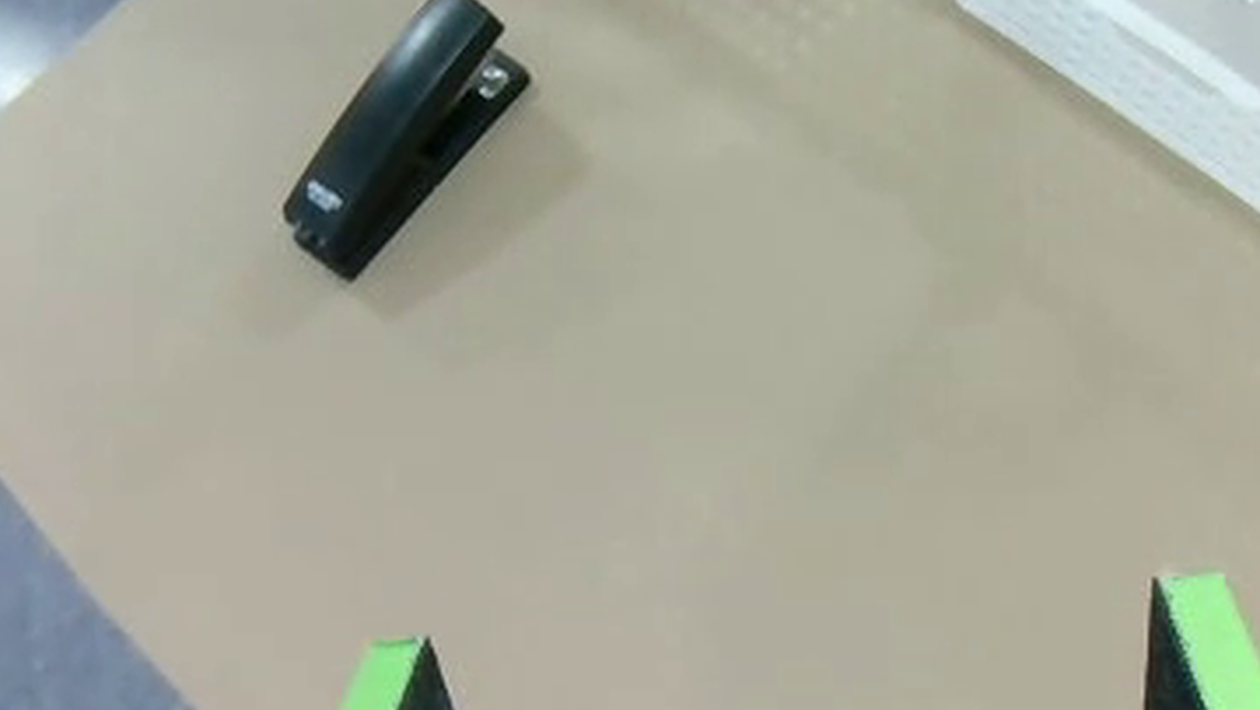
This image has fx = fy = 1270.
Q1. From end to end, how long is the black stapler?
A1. About 11.7 centimeters.

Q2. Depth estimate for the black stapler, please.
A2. About 48.6 centimeters.

